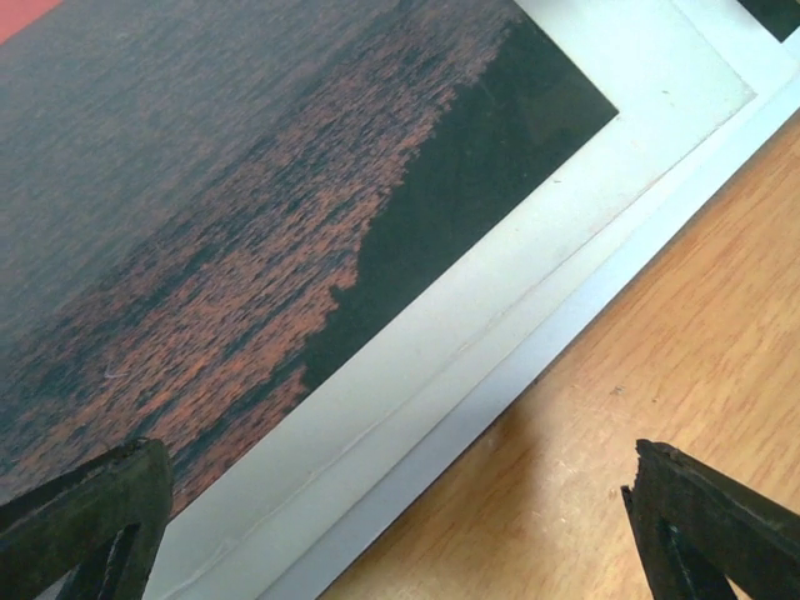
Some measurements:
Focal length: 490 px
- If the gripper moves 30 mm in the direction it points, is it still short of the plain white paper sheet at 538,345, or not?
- yep
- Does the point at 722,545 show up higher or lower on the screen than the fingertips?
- lower
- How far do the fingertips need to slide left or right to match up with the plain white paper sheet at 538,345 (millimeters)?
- right by 37 mm
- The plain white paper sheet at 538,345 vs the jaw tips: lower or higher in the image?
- higher
